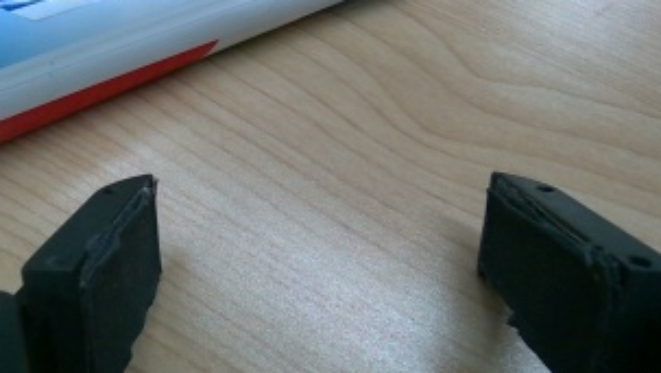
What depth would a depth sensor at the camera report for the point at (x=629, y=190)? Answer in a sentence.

In this image, the depth of the point at (x=629, y=190) is roughly 12.2 centimeters.

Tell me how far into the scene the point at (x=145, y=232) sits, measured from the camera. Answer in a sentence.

The depth of the point at (x=145, y=232) is 7.9 centimeters.

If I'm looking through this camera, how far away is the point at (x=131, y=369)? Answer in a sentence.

The picture puts the point at (x=131, y=369) at a depth of 9.3 centimeters.

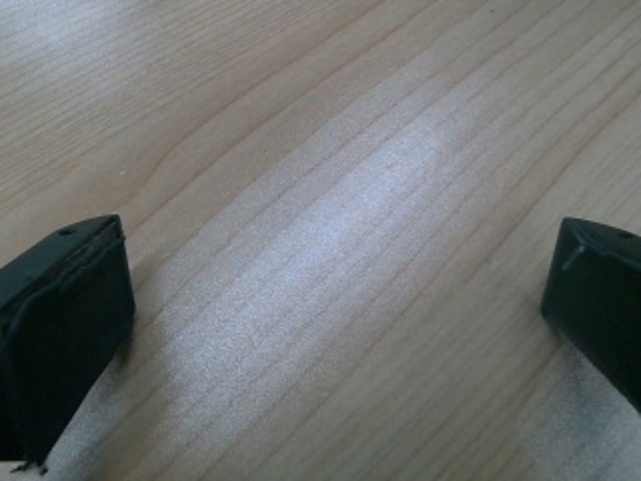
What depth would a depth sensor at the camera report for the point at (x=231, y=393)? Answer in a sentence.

In this image, the depth of the point at (x=231, y=393) is roughly 9.3 centimeters.

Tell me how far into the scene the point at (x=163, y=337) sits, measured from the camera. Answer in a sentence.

The depth of the point at (x=163, y=337) is 9.7 centimeters.

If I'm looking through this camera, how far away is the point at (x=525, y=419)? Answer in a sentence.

The picture puts the point at (x=525, y=419) at a depth of 9.4 centimeters.

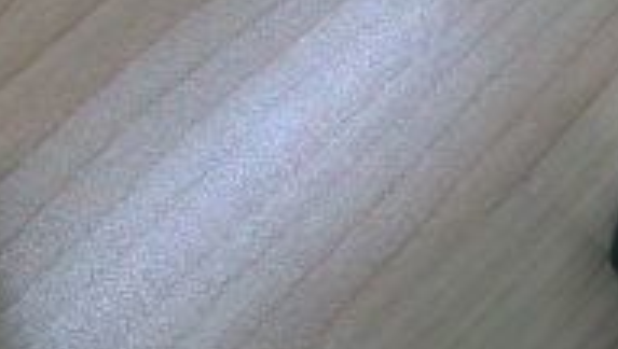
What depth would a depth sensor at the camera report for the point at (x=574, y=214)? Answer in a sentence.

In this image, the depth of the point at (x=574, y=214) is roughly 10.9 centimeters.

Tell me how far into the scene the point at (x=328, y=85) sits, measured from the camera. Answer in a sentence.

The depth of the point at (x=328, y=85) is 11.2 centimeters.

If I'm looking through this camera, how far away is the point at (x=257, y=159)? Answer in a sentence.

The picture puts the point at (x=257, y=159) at a depth of 10.7 centimeters.

